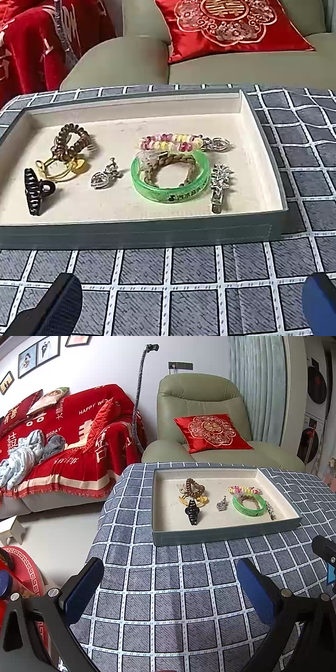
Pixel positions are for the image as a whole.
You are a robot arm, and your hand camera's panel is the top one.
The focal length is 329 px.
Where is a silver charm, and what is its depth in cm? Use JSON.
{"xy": [105, 177], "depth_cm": 31.1}
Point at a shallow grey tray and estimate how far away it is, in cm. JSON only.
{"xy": [114, 236], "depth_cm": 24.6}
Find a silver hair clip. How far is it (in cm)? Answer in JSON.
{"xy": [220, 186], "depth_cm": 29.6}
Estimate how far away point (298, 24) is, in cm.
108.0
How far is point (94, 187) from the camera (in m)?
0.308
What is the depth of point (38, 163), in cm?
33.0
